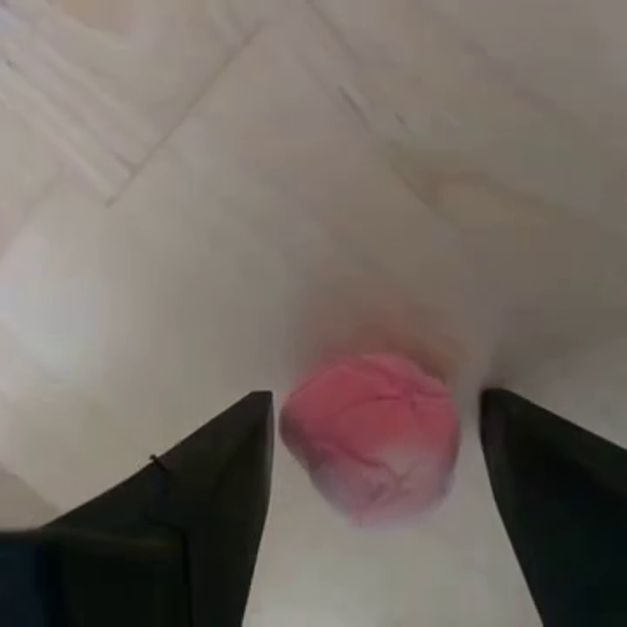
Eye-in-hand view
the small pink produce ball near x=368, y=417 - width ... 2.9 centimeters
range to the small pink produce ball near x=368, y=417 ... 9.8 centimeters
